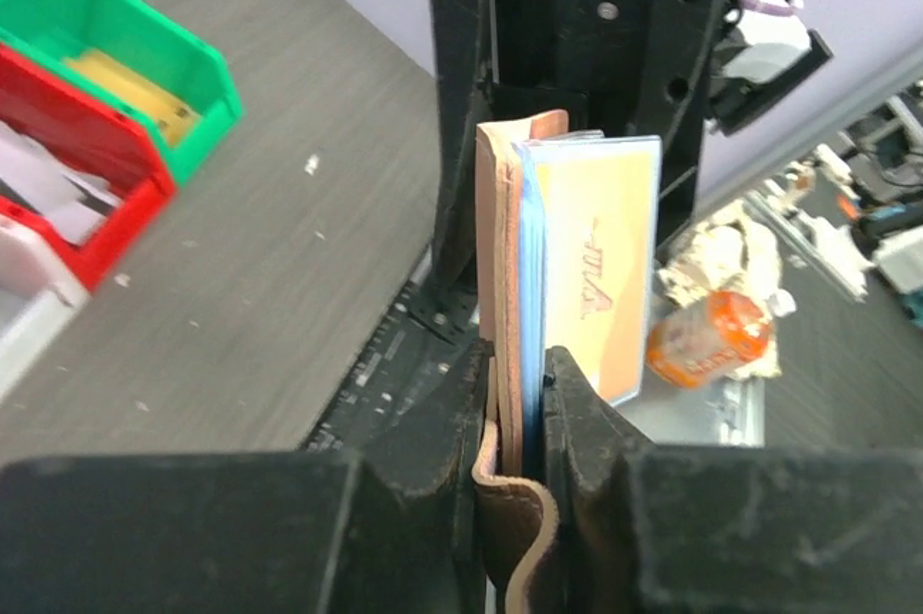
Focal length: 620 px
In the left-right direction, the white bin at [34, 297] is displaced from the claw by 34 centimetres to the left.
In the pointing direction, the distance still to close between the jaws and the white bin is 18 centimetres.
